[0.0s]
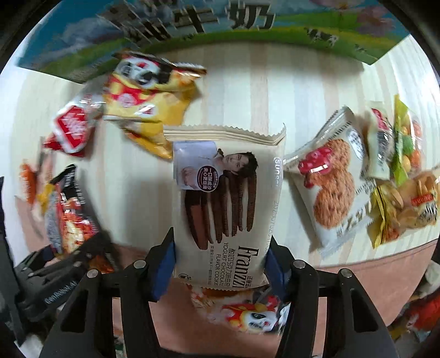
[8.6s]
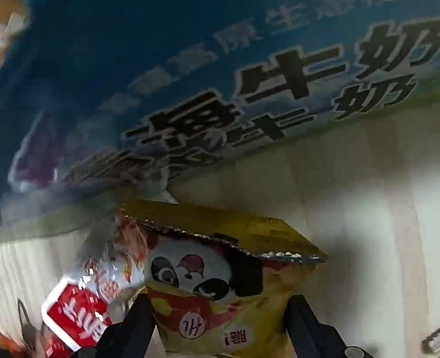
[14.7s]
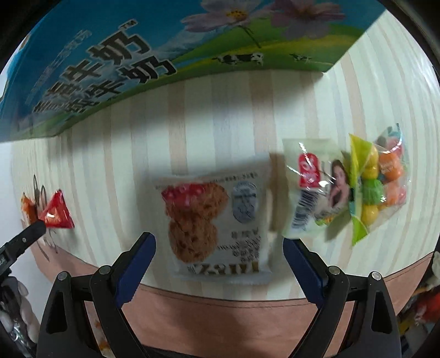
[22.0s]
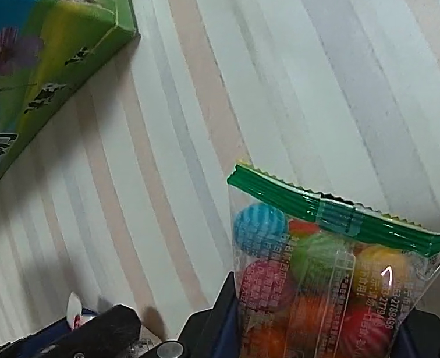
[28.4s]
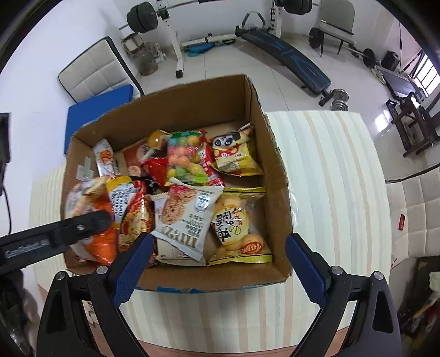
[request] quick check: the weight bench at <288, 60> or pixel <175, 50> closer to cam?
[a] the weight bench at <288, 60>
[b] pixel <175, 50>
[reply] [a]
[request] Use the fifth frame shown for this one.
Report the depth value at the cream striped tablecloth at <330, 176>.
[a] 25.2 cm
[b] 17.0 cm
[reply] [a]
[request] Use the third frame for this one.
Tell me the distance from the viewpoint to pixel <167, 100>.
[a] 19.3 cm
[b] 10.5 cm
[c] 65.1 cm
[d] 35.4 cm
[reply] [b]
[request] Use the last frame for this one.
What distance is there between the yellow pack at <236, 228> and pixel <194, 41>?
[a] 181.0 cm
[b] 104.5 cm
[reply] [a]
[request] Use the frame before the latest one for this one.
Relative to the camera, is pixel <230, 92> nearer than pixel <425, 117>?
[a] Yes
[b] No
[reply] [b]
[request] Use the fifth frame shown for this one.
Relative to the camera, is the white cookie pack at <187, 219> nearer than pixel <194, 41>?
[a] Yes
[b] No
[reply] [a]
